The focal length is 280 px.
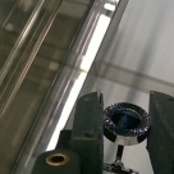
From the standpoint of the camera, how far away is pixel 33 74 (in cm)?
23.7

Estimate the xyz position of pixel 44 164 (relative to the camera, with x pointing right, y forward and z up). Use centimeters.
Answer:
(-1.0, 6.8, -1.9)

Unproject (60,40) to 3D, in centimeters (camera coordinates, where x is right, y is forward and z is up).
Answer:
(-2.3, 24.7, 4.1)

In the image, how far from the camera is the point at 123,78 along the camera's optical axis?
0.23m

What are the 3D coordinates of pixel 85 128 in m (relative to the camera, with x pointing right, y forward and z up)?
(0.000, 0.082, -0.012)

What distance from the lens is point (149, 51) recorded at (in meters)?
0.23

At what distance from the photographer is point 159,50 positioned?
234mm

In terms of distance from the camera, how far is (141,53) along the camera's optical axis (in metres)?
0.23

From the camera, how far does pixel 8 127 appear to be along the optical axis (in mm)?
221

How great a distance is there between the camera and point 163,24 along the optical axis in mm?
244

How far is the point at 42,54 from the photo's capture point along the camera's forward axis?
24.3 cm

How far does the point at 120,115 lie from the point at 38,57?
15.2 centimetres

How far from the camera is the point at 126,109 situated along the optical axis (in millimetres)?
108
